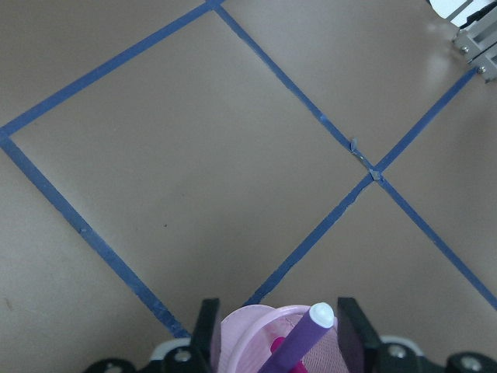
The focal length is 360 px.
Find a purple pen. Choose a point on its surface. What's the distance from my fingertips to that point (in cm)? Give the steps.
Where the fingertips would meet: pixel (278, 317), depth ≈ 16.0 cm
Purple pen: pixel (318, 318), depth ≈ 20.1 cm
Forward = object depth − fingertip depth = 20.1 − 16.0 = 4.1 cm
Right of the fingertips ≈ 2.6 cm
Down from the fingertips ≈ 1.6 cm
Straight-line distance = √(forward² + right² + down²) = √(4.1² + 2.6² + 1.6²) = 5.1 cm
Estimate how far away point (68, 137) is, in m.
0.307
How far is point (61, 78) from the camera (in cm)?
31.9
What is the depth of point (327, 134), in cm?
37.1
